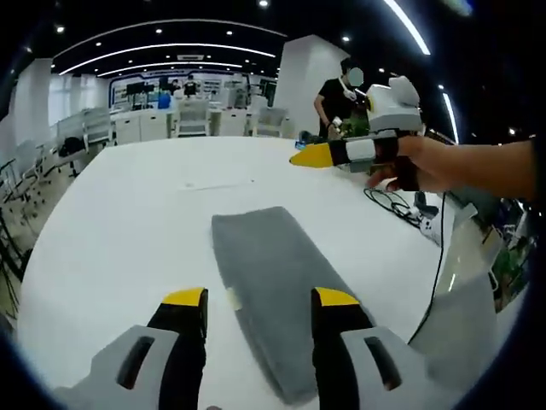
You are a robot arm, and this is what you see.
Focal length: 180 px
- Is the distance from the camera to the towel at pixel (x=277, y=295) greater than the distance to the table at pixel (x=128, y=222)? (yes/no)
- No
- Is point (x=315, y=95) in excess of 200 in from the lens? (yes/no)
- No
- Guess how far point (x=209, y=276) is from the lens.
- 27 cm
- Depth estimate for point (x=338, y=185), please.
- 69 cm
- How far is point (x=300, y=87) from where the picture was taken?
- 280 cm
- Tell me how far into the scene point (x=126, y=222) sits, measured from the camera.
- 31 cm
